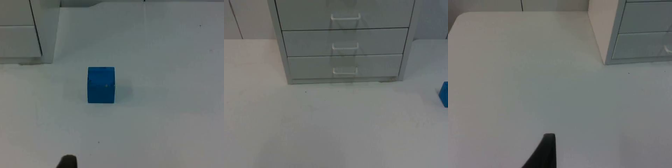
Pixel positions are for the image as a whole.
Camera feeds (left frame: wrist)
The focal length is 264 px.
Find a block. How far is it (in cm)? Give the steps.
Position in the image: (101, 84)
Endpoints: (101, 67), (101, 103)
Size in the image = 103 - 67 = 36 px
Physical size ~ 6.9 cm
Depth = focal length * physical size / size in the image = 264 * 6.9 / 36 = 50.6 cm
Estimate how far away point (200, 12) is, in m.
0.69
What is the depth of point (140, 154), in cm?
44.0
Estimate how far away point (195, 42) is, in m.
0.62
